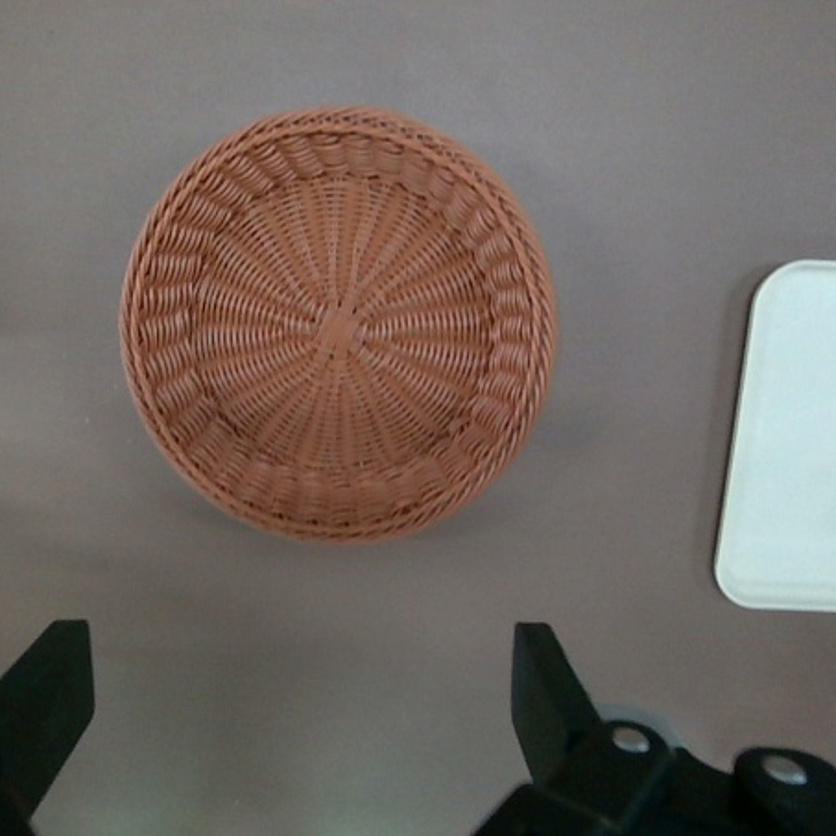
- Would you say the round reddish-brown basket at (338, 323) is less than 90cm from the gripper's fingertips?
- yes
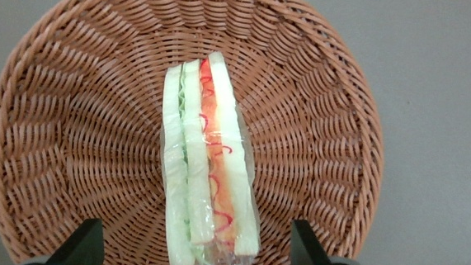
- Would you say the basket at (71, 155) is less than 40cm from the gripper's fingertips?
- yes
